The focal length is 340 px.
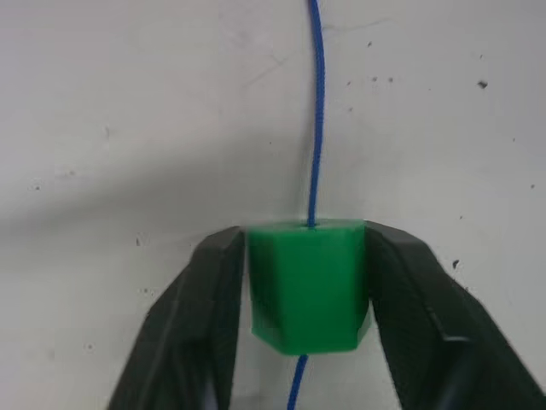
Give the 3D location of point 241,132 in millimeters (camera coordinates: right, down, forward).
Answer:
(-9, -21, 100)

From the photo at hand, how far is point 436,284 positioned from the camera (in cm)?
6.4

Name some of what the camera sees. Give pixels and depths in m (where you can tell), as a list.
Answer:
- blue lace (316, 119)
- green block (307, 283): 0.081 m

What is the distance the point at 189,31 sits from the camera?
0.098 m

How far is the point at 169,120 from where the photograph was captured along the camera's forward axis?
0.100 metres

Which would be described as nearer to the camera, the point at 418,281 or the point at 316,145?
the point at 418,281

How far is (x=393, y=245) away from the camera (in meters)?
0.075

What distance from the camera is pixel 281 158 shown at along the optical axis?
0.101m

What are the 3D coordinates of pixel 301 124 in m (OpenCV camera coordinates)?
(0.009, -0.023, 0.100)

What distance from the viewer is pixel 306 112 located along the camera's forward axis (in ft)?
0.327

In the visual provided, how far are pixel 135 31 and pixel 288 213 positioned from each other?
0.070 meters

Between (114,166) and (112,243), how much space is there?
0.077 feet

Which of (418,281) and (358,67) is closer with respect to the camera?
(418,281)

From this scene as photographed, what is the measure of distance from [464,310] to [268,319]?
1.87 inches

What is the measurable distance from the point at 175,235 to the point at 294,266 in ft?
0.134

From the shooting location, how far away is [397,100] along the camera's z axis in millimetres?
101

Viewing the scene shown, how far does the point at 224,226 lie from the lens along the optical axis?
10.2 centimetres
